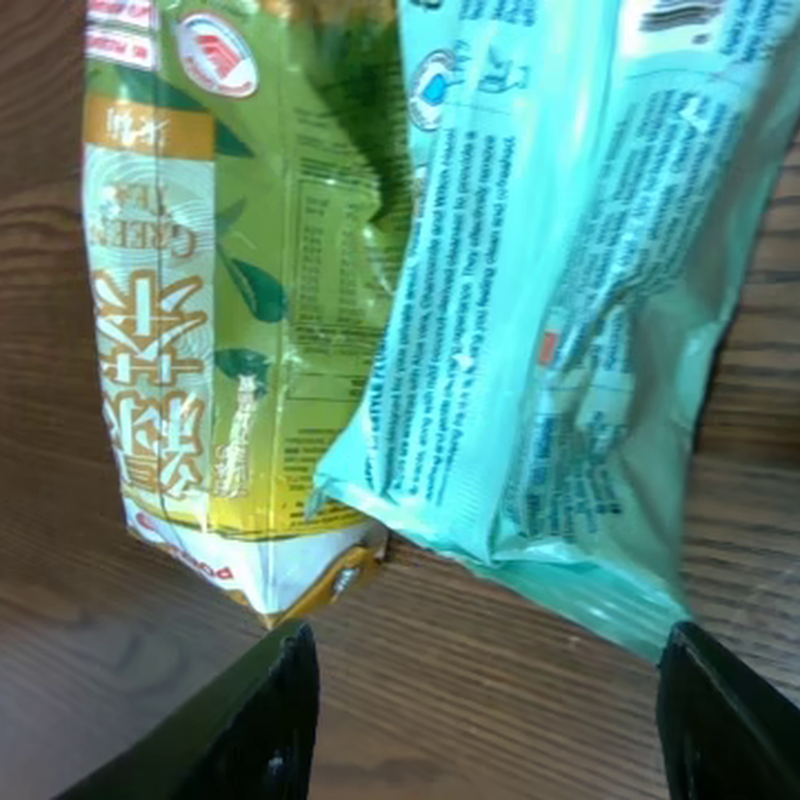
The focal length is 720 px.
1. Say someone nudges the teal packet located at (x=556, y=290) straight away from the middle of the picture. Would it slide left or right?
Right
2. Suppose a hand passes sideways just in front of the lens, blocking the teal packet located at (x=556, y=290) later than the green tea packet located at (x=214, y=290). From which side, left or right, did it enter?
Left
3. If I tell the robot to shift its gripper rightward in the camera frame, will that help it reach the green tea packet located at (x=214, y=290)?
No
